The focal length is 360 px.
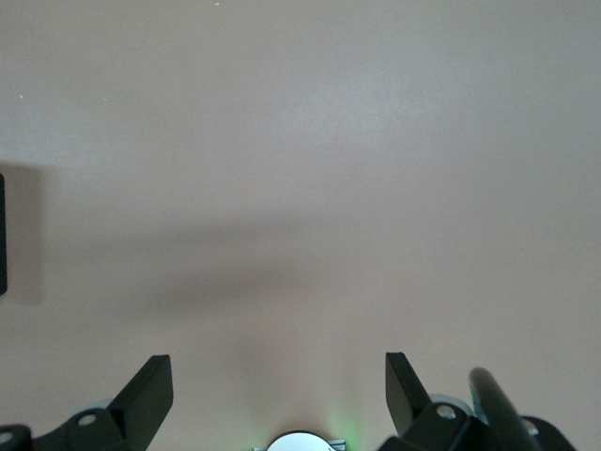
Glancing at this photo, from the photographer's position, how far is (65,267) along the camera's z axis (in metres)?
0.655

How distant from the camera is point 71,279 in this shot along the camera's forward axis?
2.162 ft

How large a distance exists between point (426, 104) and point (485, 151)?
0.431ft

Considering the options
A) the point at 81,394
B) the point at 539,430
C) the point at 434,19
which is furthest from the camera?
the point at 81,394

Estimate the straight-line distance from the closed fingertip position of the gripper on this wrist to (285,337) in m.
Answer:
0.537

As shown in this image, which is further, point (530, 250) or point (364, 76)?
point (530, 250)

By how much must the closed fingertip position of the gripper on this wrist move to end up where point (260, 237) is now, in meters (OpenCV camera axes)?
(-0.064, -0.042, 0.482)

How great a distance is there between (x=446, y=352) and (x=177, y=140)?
625 mm

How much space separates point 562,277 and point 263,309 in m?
0.550

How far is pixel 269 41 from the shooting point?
0.589m

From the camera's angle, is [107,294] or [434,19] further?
[107,294]

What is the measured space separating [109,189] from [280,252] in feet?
1.043

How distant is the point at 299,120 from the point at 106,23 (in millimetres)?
348

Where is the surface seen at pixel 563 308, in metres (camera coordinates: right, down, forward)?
(0.486, 0.152, 0.670)

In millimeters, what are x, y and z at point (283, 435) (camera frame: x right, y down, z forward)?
(-39, 414, 717)

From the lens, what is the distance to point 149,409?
0.128 meters

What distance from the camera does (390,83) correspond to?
1.969 ft

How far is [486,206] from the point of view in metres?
0.636

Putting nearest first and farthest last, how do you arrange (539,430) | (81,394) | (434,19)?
(539,430) < (434,19) < (81,394)

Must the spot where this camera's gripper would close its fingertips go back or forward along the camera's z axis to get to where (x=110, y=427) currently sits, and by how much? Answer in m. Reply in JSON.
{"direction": "back", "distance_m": 0.063}

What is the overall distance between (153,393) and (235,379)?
2.019 ft

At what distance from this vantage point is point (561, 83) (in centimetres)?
59.9

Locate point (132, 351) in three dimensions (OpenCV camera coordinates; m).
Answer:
(-0.323, 0.237, 0.685)

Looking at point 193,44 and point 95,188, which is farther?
point 95,188

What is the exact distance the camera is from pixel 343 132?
0.614 meters

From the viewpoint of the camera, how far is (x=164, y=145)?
61.7 centimetres

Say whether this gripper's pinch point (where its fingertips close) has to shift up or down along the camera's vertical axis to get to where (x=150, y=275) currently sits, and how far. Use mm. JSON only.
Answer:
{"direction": "down", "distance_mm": 29}
